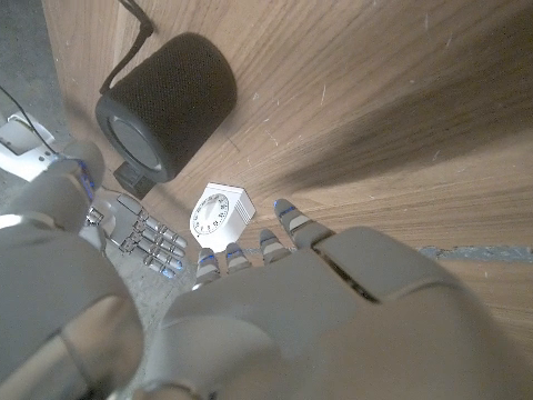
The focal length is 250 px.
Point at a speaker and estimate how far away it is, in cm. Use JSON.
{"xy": [167, 106], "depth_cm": 19.2}
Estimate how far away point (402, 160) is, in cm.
18.9
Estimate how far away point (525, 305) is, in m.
0.21
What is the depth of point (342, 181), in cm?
24.0
